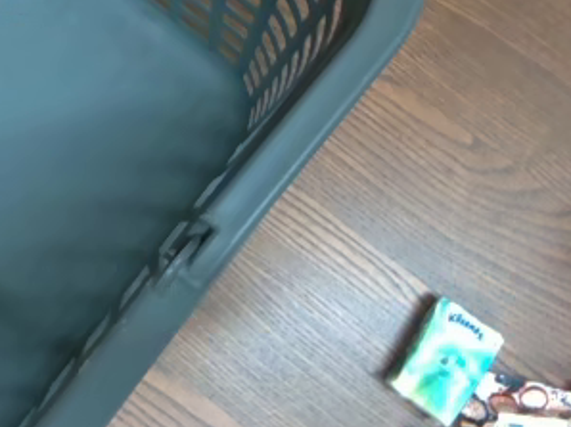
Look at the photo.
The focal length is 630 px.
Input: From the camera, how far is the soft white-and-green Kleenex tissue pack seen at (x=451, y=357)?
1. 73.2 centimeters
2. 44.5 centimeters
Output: 2. 44.5 centimeters
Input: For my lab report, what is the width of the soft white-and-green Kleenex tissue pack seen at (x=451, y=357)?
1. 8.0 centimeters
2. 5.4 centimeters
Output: 2. 5.4 centimeters
